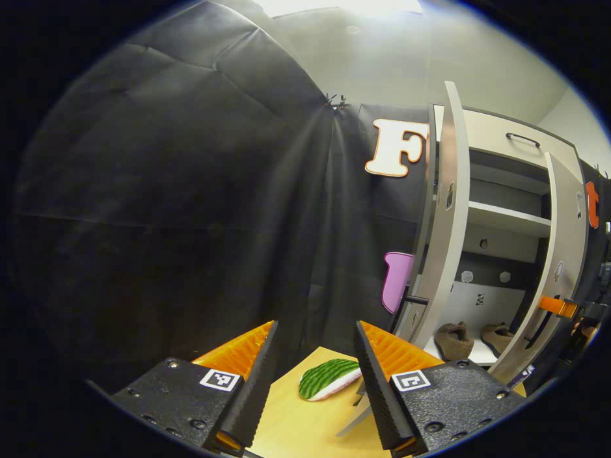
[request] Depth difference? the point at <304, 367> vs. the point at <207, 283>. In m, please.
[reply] ~0.30 m
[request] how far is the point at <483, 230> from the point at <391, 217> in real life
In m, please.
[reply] ~0.37 m
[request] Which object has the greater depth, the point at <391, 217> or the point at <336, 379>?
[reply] The point at <391, 217>
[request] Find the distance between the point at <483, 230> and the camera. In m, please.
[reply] ~0.53 m
